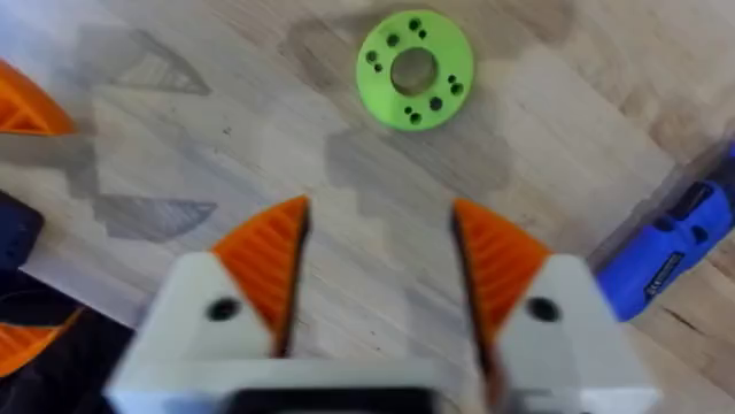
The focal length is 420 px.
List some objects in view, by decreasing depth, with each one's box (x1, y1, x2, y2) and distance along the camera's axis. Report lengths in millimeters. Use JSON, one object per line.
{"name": "blue power tool", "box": [598, 144, 735, 321], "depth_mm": 345}
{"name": "green plastic disc", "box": [356, 10, 474, 131], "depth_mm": 323}

